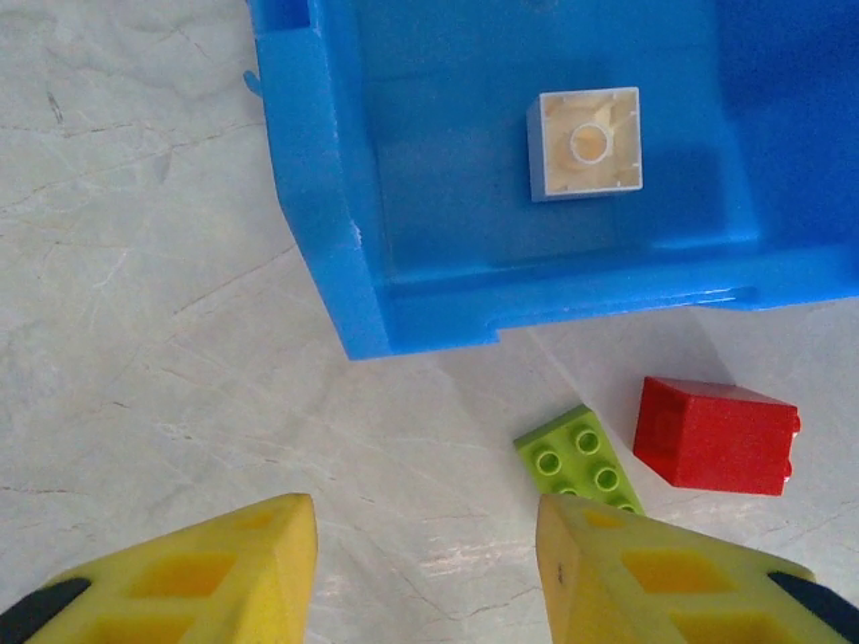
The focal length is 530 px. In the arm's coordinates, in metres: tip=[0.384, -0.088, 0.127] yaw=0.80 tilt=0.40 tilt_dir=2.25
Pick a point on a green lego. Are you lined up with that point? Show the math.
Green lego: pixel (581, 456)
Spot straight below the gripper: (409, 401)
Error right in the picture ≈ 0.063 m
Error up in the picture ≈ -0.020 m
Picture right, in the arm's axes = (cos(yaw), sin(yaw)) = (cos(0.80), sin(0.80)) = (0.697, 0.717)
Picture up, in the arm's axes = (-sin(yaw), cos(yaw)) = (-0.717, 0.697)
Move = error right × picture right + error up × picture up = 0.063 × (0.697, 0.717) + (-0.020) × (-0.717, 0.697) = (0.058, 0.031) m
Goal = tip + move = (0.384, -0.088) + (0.058, 0.031) = (0.442, -0.057) m
Length of the move = √(0.058² + 0.031²) = 0.066 m
Lined up (within 0.02 m)? 0.066 ≥ 0.02, so no
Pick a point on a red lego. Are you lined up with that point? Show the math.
Red lego: pixel (714, 435)
Spot straight below the gripper: (409, 401)
Error right in the picture ≈ 0.100 m
Error up in the picture ≈ -0.007 m
Picture right, in the arm's axes = (cos(yaw), sin(yaw)) = (cos(0.80), sin(0.80)) = (0.697, 0.717)
Picture up, in the arm's axes = (-sin(yaw), cos(yaw)) = (-0.717, 0.697)
Move = error right × picture right + error up × picture up = 0.100 × (0.697, 0.717) + (-0.007) × (-0.717, 0.697) = (0.075, 0.067) m
Goal = tip + move = (0.384, -0.088) + (0.075, 0.067) = (0.459, -0.021) m
Length of the move = √(0.075² + 0.067²) = 0.101 m
Lined up (within 0.02 m)? 0.101 ≥ 0.02, so no
